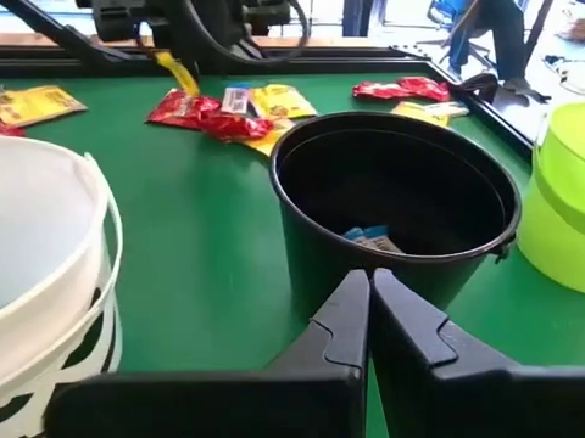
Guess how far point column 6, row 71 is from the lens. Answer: about 21.5 inches
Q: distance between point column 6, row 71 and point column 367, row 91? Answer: about 18.5 inches
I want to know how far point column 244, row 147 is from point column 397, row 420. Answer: about 15.7 inches
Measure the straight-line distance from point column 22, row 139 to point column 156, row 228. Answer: about 5.3 inches
